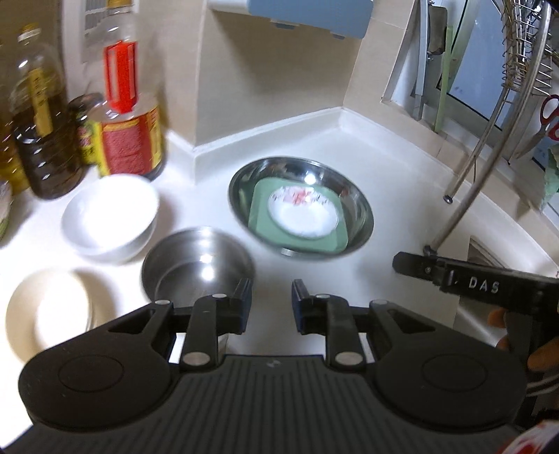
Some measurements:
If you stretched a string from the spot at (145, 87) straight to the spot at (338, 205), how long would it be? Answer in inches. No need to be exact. ~16 inches
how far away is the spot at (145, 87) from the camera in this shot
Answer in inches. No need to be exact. ~15 inches
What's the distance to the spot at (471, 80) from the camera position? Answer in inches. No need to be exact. ~20 inches
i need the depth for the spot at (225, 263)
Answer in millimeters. ~291 millimeters
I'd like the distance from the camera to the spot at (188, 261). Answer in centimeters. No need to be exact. ~29 centimeters
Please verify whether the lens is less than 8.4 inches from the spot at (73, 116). no
